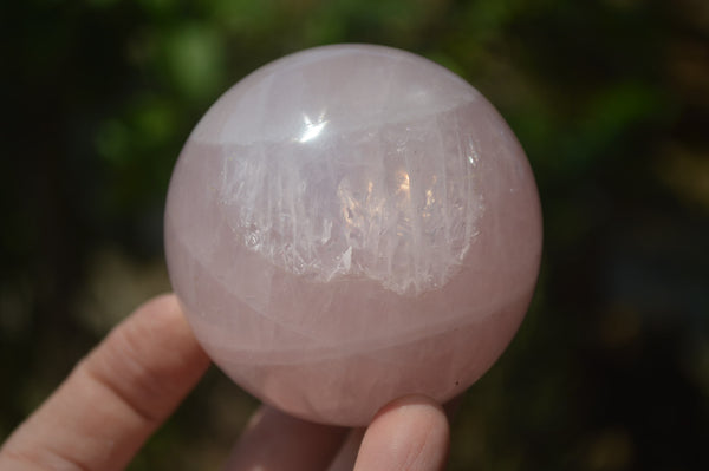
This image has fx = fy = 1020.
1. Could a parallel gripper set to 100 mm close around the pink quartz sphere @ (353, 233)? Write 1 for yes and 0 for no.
1
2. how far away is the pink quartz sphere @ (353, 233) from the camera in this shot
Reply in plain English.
Close to 176 mm.
